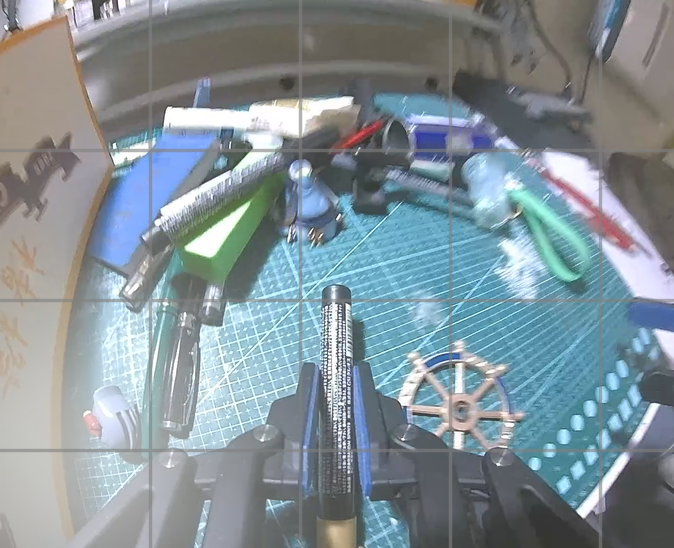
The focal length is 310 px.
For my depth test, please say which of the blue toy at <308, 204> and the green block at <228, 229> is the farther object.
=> The blue toy
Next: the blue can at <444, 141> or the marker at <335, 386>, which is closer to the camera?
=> The marker
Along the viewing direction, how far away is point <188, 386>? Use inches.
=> Approx. 4.9 inches
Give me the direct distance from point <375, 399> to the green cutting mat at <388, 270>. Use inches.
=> Approx. 3.8 inches
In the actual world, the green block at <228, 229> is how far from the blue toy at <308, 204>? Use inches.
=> Approx. 1.9 inches
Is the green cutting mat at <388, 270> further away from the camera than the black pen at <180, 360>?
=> Yes
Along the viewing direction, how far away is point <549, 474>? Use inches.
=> Approx. 4.3 inches
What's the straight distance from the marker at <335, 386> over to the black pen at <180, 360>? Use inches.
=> Approx. 2.9 inches
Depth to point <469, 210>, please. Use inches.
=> Approx. 8.6 inches
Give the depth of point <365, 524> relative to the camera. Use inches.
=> Approx. 3.8 inches
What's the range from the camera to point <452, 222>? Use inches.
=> Approx. 8.2 inches
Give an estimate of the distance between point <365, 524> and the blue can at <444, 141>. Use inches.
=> Approx. 9.6 inches
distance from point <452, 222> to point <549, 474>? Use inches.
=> Approx. 6.9 inches
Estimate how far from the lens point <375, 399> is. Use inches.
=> Approx. 3.7 inches
